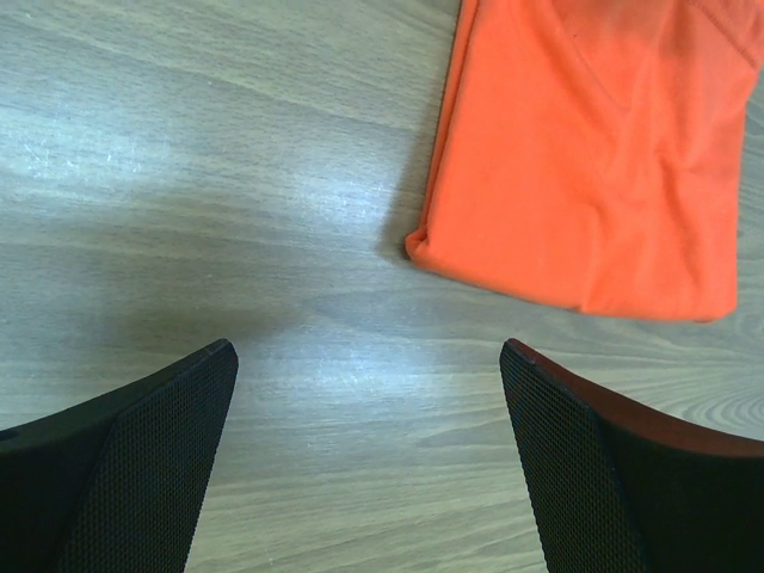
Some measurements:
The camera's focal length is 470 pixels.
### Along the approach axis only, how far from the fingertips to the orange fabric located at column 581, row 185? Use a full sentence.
In the pointing direction, the distance still to close between the jaws and the orange fabric located at column 581, row 185 is 4.6 inches.

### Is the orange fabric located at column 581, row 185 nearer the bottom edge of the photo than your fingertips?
No.

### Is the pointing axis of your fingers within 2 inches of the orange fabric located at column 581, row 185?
no

